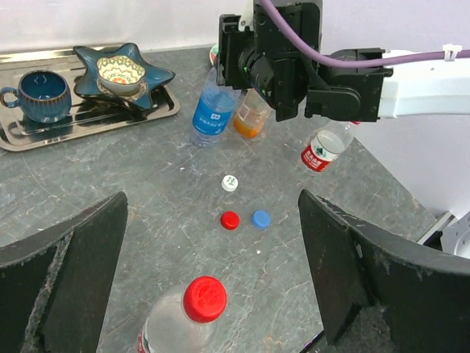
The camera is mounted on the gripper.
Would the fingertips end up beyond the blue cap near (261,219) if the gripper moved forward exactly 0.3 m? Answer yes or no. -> yes
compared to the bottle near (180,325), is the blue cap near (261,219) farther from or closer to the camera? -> farther
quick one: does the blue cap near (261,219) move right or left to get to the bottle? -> left
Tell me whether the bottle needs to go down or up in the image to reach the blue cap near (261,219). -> up
